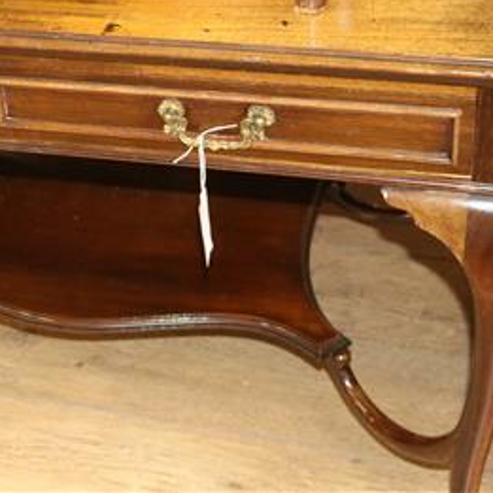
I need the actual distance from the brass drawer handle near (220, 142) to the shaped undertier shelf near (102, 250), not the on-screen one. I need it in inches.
Roughly 20.3in in a straight line.
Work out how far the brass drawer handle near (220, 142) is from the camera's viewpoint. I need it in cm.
Roughly 194.6cm from the viewpoint.
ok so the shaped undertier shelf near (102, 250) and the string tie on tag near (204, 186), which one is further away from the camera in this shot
Farther: the shaped undertier shelf
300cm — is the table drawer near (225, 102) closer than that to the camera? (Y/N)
Y
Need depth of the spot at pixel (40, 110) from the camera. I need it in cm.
I'd say 199.9cm.
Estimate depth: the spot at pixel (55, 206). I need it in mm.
The depth is 2524mm.
